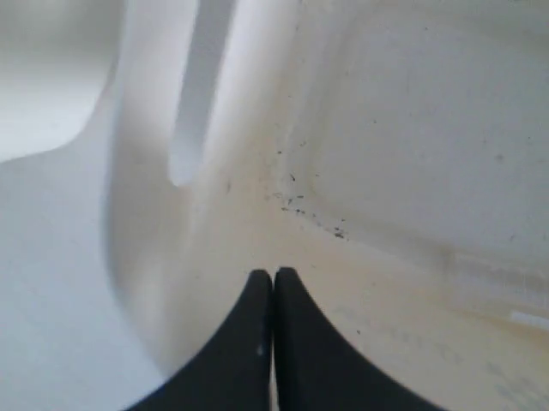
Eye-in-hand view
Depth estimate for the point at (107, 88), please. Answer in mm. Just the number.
266

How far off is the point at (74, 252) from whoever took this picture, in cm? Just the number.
29.1

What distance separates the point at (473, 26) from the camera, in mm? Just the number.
213

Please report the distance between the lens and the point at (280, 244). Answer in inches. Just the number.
10.0

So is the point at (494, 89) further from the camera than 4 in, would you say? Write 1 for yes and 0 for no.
1

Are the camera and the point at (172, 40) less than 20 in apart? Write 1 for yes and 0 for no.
1

